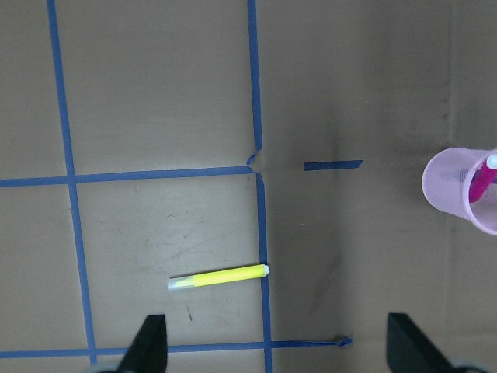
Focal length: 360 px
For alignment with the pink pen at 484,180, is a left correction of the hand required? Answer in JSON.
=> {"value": false}
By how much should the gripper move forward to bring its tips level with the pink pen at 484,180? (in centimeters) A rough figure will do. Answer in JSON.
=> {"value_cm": 22}
